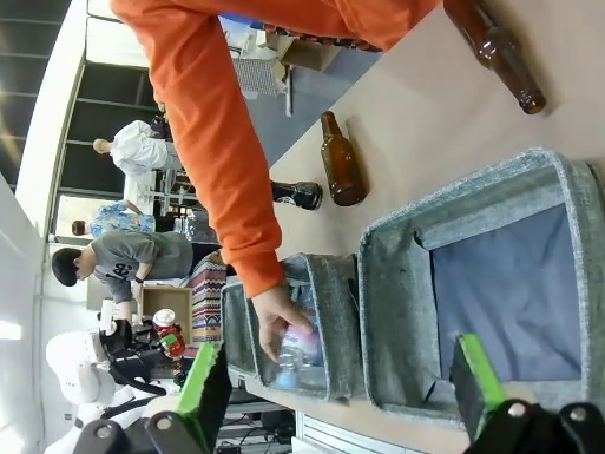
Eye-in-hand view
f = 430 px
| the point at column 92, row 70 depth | 5.85 m |
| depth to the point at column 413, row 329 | 0.51 m |
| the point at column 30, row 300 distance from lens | 4.70 m |
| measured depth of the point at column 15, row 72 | 4.86 m |
